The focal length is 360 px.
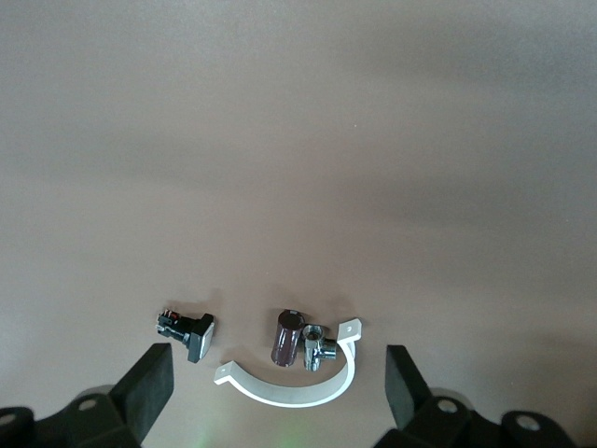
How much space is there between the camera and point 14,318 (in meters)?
0.457

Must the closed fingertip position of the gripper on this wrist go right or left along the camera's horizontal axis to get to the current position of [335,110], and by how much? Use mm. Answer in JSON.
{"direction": "right", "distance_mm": 37}

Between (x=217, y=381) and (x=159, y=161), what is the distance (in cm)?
27.3

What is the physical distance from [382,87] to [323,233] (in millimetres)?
140

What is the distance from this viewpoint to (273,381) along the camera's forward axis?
1.527 ft

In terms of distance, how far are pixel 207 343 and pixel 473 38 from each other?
1.279ft

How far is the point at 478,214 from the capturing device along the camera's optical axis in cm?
32.1

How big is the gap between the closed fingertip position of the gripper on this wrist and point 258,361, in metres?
0.307

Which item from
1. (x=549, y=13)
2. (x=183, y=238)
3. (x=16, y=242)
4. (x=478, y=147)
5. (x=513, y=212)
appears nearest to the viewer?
(x=549, y=13)

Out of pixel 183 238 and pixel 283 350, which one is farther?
pixel 283 350

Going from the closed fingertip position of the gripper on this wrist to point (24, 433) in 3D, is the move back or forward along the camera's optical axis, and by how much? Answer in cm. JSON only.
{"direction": "back", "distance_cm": 6.7}

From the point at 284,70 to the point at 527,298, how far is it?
12.53 inches

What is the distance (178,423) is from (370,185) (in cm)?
46.5

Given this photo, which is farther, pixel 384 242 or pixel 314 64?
pixel 384 242

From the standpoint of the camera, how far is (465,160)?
29.8cm

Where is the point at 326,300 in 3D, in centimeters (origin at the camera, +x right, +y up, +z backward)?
(2.7, -7.7, -38.8)

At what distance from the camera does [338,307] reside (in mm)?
391

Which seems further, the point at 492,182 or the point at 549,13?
the point at 492,182

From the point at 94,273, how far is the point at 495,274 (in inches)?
16.74

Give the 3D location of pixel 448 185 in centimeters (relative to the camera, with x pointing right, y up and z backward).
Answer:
(12.6, 3.7, -31.0)

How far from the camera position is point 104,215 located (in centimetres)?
36.4

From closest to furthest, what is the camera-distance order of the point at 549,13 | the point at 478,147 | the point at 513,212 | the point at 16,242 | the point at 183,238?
the point at 549,13
the point at 478,147
the point at 513,212
the point at 183,238
the point at 16,242

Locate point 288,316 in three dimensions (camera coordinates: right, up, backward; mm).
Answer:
(-14, -97, -394)

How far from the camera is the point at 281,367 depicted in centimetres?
45.1

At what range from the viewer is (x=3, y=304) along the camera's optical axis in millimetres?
446

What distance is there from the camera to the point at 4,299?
441 millimetres

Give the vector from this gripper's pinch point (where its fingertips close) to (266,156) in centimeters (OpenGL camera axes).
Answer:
(-2.0, 12.5, -15.1)
